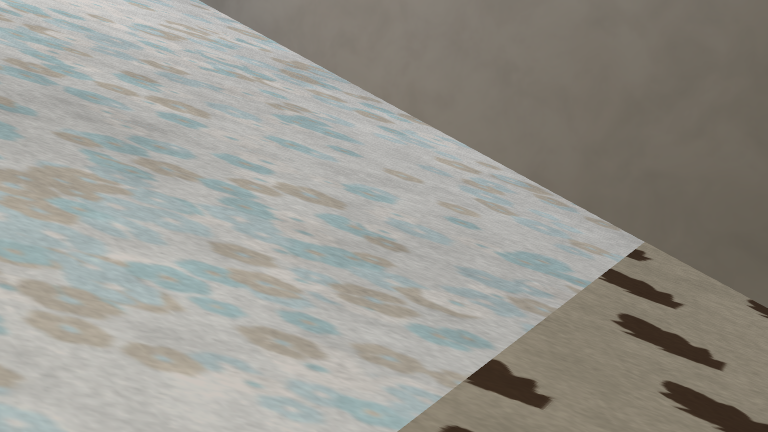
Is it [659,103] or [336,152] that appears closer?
[336,152]

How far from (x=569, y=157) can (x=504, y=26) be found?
362mm

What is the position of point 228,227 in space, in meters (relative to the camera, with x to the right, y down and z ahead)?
(-0.044, 0.003, 0.183)

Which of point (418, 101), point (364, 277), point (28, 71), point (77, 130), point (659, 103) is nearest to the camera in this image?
point (364, 277)

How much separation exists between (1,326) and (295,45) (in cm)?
200.3

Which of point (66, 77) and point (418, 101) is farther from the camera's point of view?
point (418, 101)

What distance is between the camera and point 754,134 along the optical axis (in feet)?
4.378

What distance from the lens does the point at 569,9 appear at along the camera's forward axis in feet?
4.957

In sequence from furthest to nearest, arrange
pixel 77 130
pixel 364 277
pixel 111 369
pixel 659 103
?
pixel 659 103, pixel 77 130, pixel 364 277, pixel 111 369

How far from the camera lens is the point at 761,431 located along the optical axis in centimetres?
17.3

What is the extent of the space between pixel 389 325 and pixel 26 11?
0.780 ft

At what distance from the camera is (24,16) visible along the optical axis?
28.6 centimetres

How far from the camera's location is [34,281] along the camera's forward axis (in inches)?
5.53

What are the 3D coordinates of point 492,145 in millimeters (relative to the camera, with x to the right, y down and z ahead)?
(282, -183, 1696)

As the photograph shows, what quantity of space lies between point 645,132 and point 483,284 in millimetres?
1395

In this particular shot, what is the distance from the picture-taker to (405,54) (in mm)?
1803

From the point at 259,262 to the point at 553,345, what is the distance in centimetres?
8.3

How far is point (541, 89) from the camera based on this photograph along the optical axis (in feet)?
5.209

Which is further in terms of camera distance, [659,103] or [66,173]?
[659,103]

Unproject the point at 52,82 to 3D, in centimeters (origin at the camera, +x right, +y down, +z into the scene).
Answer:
(-11.9, -4.8, 23.4)

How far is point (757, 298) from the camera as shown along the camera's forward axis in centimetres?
138.9

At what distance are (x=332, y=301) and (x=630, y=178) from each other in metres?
1.458

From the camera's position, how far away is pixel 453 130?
175.7 centimetres
